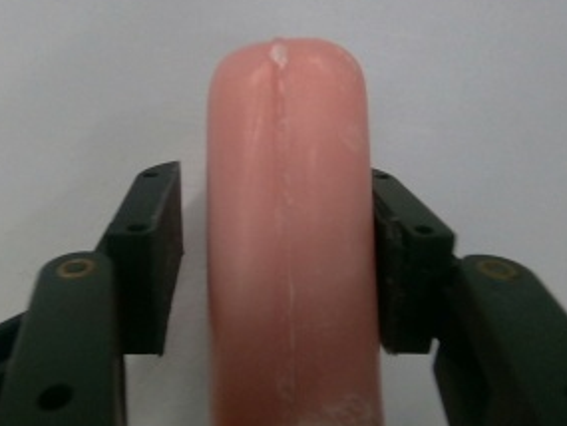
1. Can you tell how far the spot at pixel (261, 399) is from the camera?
6.3 cm
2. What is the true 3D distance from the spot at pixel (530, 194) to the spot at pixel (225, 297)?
10.9 cm
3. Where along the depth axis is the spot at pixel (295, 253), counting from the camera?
6.5 cm
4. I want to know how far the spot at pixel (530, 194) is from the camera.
13.7 cm
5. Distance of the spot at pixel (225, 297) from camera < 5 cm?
no
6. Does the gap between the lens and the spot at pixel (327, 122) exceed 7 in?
no
